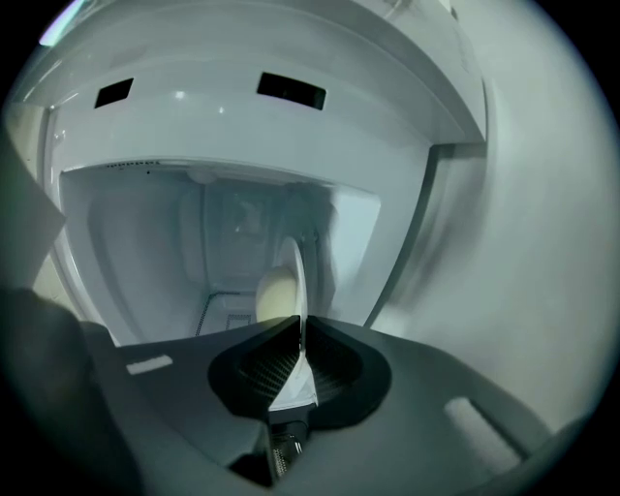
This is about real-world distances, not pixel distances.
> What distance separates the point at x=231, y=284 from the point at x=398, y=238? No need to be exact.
roughly 15 inches
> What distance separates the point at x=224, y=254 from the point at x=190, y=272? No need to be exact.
roughly 3 inches
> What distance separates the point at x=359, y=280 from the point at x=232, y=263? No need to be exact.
roughly 13 inches
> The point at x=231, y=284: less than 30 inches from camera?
yes
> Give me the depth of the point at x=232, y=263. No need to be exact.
roughly 13 inches
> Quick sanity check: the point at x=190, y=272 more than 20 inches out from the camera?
no
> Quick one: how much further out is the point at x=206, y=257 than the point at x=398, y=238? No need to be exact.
roughly 8 inches
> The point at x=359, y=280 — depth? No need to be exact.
roughly 4 inches
